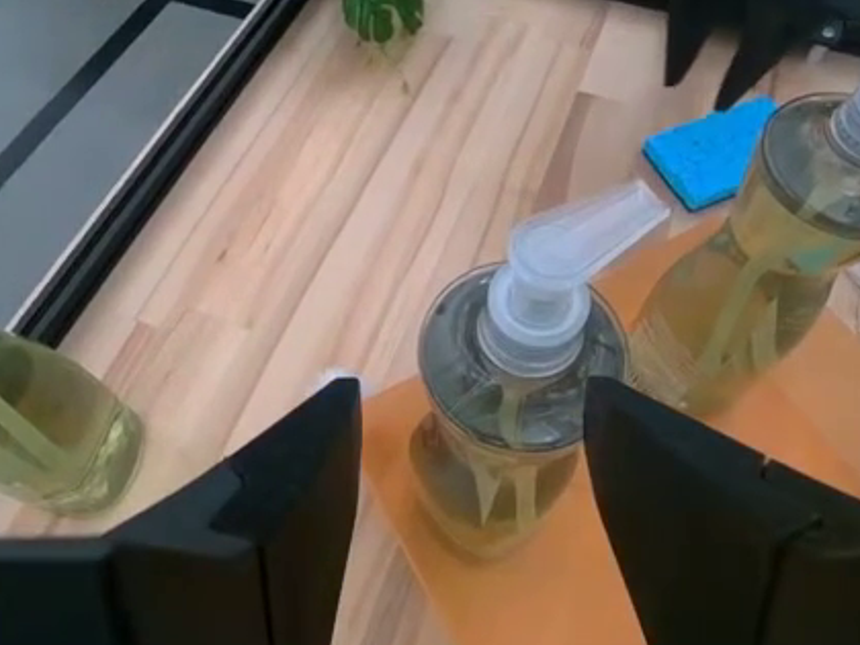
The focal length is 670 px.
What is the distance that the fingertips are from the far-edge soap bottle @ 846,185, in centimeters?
18.0 cm
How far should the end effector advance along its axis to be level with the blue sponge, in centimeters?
37.6 cm
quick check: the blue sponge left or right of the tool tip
Right
